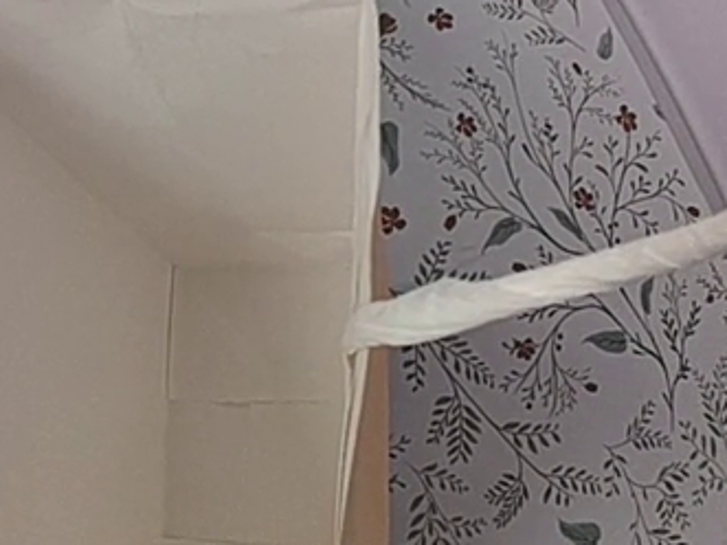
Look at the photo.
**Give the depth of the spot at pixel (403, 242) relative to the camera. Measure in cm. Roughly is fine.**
42cm

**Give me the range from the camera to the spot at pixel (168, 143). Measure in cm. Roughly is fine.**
22cm

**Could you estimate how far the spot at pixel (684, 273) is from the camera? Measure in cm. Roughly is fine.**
47cm

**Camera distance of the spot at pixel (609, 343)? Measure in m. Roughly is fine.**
0.44m

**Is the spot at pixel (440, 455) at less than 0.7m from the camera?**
yes

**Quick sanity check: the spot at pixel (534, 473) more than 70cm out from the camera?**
no

